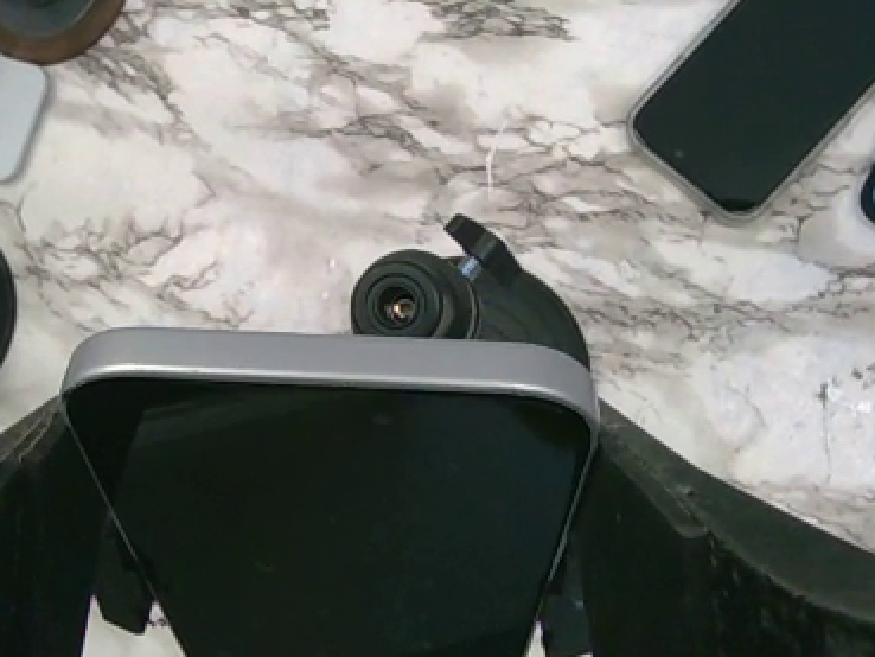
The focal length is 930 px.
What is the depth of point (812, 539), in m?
0.09
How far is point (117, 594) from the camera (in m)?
0.16
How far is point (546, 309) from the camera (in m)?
0.42
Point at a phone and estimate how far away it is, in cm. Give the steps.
Position in the image: (771, 81)
Opposite edges: (733, 3), (849, 111)
Apparent span = √((849 − 733)² + (111 − 3)²) = 158 px
Actual span ≈ 7.2 cm
Distance from the camera = focal length × actual span ÷ apparent span = 930 × 7.2 ÷ 158 = 42.4 cm
